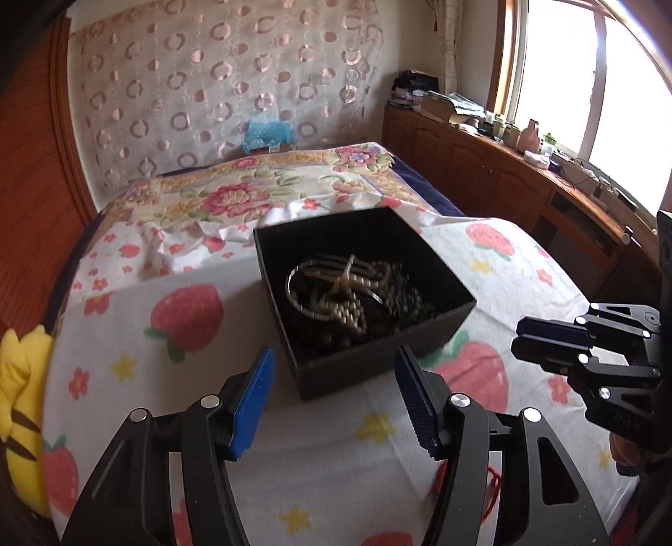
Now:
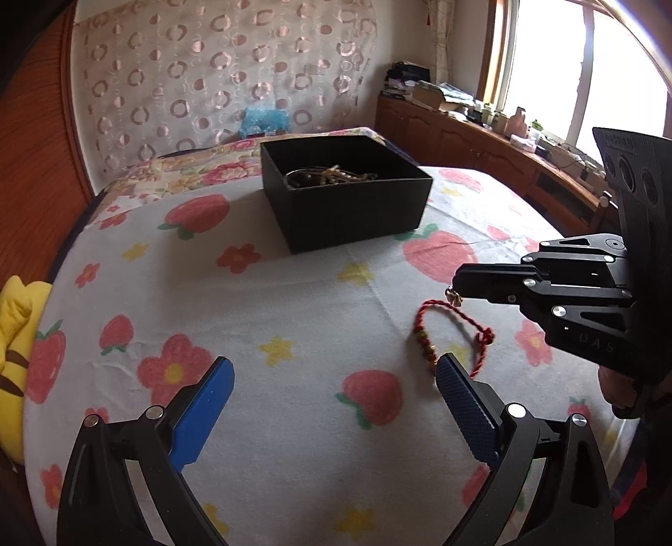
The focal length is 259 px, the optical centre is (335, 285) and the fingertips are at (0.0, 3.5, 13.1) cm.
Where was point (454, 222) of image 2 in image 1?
[486, 322]
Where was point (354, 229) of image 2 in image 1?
[376, 370]
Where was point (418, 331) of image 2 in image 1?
[437, 492]
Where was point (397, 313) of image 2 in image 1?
[417, 474]
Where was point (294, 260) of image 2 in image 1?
[306, 409]
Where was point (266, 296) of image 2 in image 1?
[278, 459]
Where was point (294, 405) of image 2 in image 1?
out of view
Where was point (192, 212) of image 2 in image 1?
[181, 314]
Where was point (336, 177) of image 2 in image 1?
[354, 289]
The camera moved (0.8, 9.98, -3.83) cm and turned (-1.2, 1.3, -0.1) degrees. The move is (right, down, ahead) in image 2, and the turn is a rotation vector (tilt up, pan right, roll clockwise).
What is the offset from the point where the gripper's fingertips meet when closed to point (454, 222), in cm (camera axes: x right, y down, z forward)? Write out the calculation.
In image 1: (486, 322)
Lens distortion: too large to triangulate
Depth ≈ 25.9 cm
Right of the camera ≈ 13.1 cm
Down from the camera ≈ -6.9 cm
From the fingertips = (right, down, depth) − fingertips = (13.1, -6.9, 25.9) − (0.0, 3.5, 13.1) = (13.1, -10.4, 12.8) cm
If I closed now, would that point be between the fingertips? no
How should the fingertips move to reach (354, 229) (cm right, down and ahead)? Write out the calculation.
In image 1: (376, 370)
Lens distortion: small
Corrected for the turn = (376, 370) rotated by (1.2, -1.3, 0.1) degrees = (370, 364)
Disparity in y = 364 − 229 = 135 px
Pixels from centre = 364 − 285 = 79 px
Depth = (focal length × move down − pixels from centre × move ahead) / disparity = (259 × 9.98 − 79 × (-3.83)) / 135 = (2584.82 − (-302.57)) / 135 = 2887.39 / 135 = 21.4 cm
Right of the camera = (x − centre x) × depth / focal length = (354 − 335) × 21.4 / 259 = 1.6 cm
Down from the camera = (y − centre y) × depth / focal length = (229 − 285) × 21.4 / 259 = -4.6 cm
From the fingertips = (right, down, depth) − fingertips = (1.6, -4.6, 21.4) − (0.0, 3.5, 13.1) = (1.6, -8.1, 8.3) cm
If I closed now, would that point be between the fingertips? no
